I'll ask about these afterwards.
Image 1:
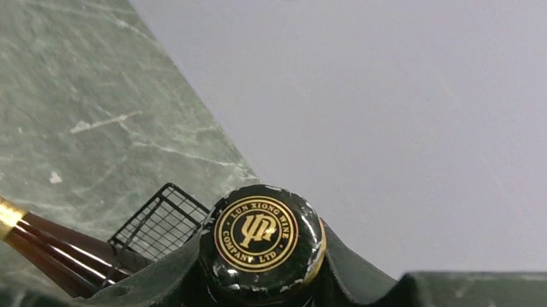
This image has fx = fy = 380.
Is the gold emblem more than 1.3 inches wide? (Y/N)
N
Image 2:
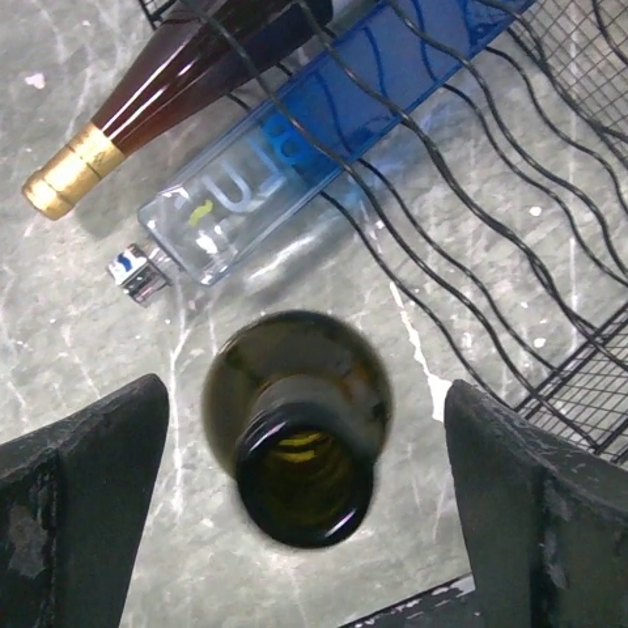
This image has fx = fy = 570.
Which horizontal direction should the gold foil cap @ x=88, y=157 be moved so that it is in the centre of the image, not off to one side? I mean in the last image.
right
